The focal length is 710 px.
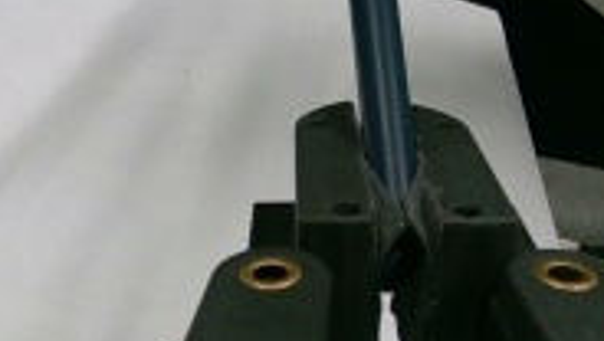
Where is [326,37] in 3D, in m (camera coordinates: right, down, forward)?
(0.015, -0.078, 0.424)

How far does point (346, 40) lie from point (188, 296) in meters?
0.237

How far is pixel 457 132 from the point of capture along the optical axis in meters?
0.112

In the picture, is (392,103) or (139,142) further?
(139,142)

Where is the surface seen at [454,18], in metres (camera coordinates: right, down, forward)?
(0.108, -0.107, 0.501)

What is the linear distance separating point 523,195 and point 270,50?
0.516 ft

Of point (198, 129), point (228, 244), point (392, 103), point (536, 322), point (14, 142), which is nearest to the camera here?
point (536, 322)

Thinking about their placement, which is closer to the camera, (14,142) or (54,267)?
(54,267)

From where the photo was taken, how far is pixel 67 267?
228mm

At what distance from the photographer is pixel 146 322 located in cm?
21.6

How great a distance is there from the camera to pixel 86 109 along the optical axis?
307 millimetres

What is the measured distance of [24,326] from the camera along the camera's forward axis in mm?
205

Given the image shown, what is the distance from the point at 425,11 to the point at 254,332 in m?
0.454

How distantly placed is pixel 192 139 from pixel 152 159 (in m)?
0.024

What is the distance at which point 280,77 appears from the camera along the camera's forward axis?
0.369 m

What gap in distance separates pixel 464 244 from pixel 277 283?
0.023 m

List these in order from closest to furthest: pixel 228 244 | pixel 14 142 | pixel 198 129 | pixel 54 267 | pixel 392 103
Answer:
pixel 392 103
pixel 54 267
pixel 228 244
pixel 14 142
pixel 198 129

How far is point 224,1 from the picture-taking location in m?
0.437

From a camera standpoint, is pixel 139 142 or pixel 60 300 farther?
pixel 139 142

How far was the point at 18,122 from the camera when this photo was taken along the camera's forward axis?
0.290m

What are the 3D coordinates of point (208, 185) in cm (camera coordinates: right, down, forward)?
(-3.6, 0.6, 28.0)

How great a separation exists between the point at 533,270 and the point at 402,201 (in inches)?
0.93

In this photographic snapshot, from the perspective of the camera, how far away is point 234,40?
39.3cm
